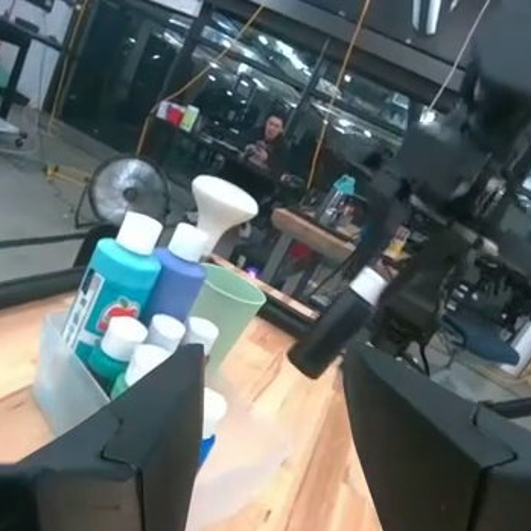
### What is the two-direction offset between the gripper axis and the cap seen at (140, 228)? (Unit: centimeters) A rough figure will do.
left by 8 centimeters / down by 3 centimeters

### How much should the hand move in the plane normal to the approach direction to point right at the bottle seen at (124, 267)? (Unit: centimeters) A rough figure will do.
left by 9 centimeters / down by 5 centimeters

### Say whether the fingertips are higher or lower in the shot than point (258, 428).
higher

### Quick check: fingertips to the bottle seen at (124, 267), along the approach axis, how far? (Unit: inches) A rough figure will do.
about 9 inches

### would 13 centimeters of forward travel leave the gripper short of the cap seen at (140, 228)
yep

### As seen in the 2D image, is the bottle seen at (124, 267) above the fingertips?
yep

